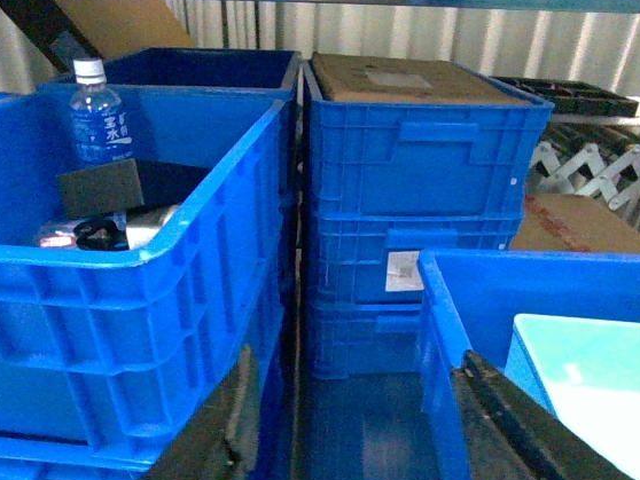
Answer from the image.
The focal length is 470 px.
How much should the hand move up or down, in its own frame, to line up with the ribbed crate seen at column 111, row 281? down by 56 mm
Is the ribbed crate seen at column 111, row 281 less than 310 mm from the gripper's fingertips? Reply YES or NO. YES
